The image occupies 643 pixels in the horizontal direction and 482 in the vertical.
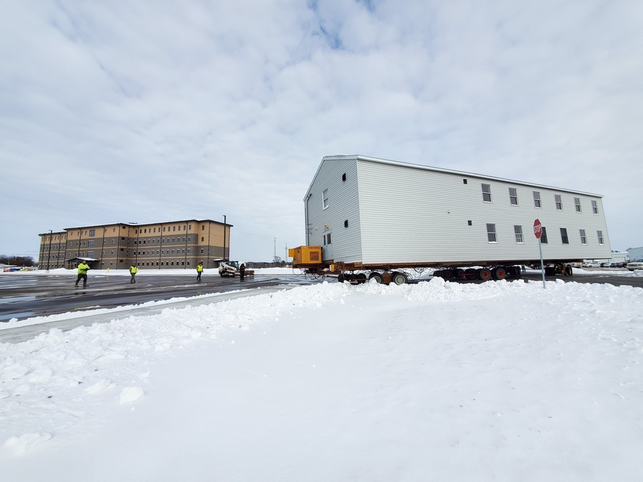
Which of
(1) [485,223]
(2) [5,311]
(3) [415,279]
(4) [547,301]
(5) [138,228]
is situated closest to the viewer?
(4) [547,301]

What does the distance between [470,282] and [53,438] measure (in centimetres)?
1960

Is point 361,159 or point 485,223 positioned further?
point 485,223

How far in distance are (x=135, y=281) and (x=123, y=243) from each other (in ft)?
197

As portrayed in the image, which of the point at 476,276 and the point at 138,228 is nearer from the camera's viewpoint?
the point at 476,276

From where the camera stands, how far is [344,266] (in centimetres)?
1599

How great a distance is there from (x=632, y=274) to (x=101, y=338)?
30.1 metres

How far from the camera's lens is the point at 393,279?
15805 mm

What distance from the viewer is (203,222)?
2763 inches

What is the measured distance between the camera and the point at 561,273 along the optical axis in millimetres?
22734

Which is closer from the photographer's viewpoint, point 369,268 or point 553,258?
point 369,268

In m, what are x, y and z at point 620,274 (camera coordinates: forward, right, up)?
(22.59, 23.62, -2.62)

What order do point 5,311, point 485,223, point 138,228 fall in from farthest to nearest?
point 138,228
point 485,223
point 5,311

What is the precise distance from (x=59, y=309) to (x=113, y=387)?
9795mm

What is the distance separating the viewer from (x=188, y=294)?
1430 centimetres

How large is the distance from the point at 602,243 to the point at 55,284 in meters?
46.7

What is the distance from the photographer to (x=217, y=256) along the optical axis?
234ft

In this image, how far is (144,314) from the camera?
7.95 meters

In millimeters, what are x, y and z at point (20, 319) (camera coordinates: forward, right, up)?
(8156, -8583, -2249)

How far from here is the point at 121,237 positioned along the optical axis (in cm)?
7525

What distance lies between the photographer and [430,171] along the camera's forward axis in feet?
57.1

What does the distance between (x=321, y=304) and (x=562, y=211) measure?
928 inches

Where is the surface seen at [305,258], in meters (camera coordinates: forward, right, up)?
(17.98, -1.03, -1.11)
